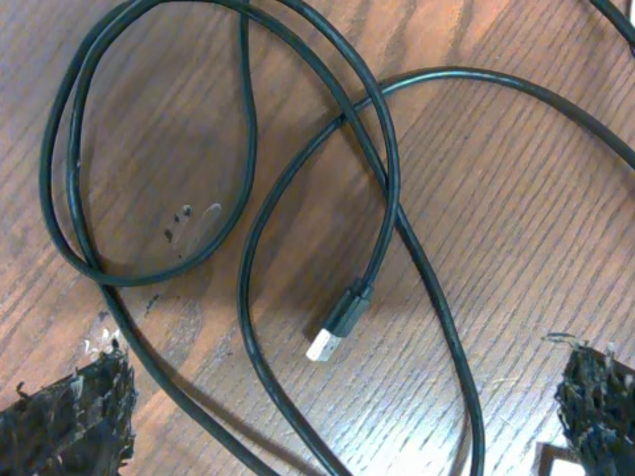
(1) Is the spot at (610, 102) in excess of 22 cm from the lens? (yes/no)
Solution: no
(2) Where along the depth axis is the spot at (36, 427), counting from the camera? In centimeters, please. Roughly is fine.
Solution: 7 cm
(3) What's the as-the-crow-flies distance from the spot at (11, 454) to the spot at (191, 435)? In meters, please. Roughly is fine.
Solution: 0.11 m
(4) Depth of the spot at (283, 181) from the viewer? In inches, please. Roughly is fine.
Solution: 7 in
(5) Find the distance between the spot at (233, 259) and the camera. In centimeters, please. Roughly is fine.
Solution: 18 cm
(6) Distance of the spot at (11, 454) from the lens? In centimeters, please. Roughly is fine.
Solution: 7 cm
